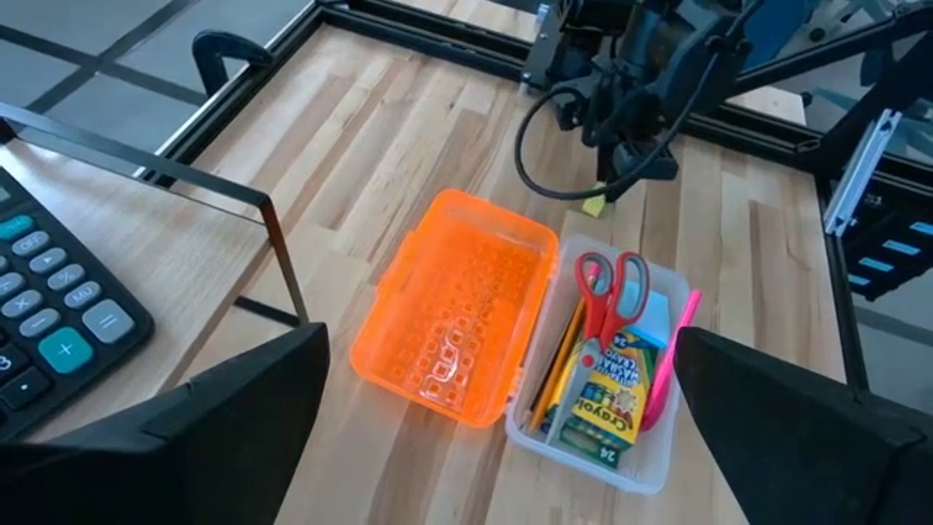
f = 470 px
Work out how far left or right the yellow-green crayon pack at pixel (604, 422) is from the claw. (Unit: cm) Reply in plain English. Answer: The left/right gap between the gripper fingers and the yellow-green crayon pack at pixel (604, 422) measures 10.0 cm to the right.
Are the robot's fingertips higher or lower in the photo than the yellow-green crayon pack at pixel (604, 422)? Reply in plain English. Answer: The robot's fingertips are higher in the photo.
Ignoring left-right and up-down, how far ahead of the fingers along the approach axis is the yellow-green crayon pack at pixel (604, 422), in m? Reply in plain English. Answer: The axial distance from the jaws to the yellow-green crayon pack at pixel (604, 422) is 0.224 m.
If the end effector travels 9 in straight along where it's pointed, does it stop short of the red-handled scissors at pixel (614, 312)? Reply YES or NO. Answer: YES
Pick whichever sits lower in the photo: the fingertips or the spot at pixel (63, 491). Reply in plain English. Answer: The spot at pixel (63, 491) is lower in the photo.
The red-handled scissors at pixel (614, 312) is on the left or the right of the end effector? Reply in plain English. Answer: The lateral correction needed for the red-handled scissors at pixel (614, 312) is to the right.
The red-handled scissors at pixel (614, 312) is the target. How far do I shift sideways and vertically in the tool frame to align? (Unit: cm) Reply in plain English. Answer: Aligning the claw with the red-handled scissors at pixel (614, 312) in the gripper's own frame takes 11.9 cm to the right and 12.8 cm down.
